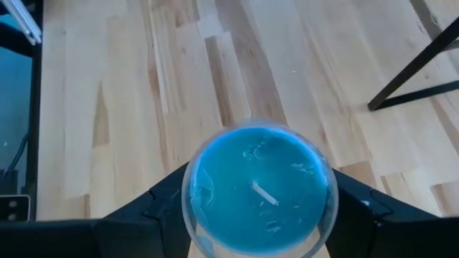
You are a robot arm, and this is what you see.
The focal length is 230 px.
> What about the blue candle at pixel x=259, y=182, within 8 cm of the jaw tips? (Y/N)
Y
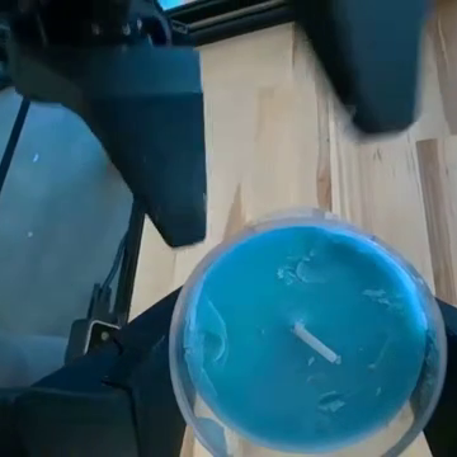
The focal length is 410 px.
> What about the blue candle at pixel x=306, y=330, within 7 cm of the jaw tips? (Y/N)
Y
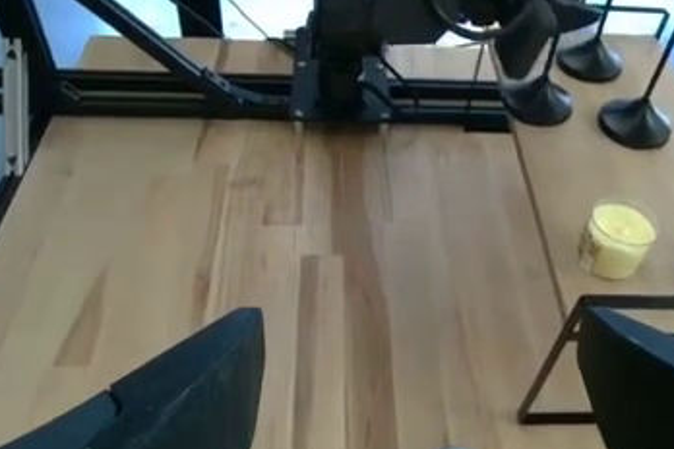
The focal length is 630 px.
> What about the yellow jar candle at pixel x=618, y=235, within 28 cm of the jaw tips? (Y/N)
N
